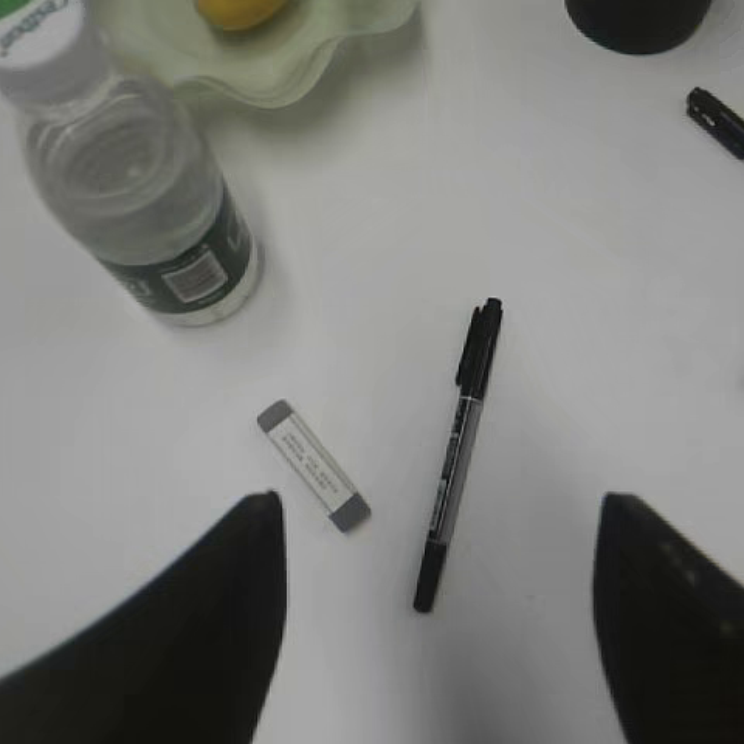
Operator: If a tape measure were stretched from the pen at x=485, y=326 to the bottle at x=123, y=169, which way would it unroll in the image, right or left?
Robot: Left.
Operator: To help someone find the bottle at x=123, y=169, should I tell them to look left of the pen at x=485, y=326 in the image?
Robot: Yes.
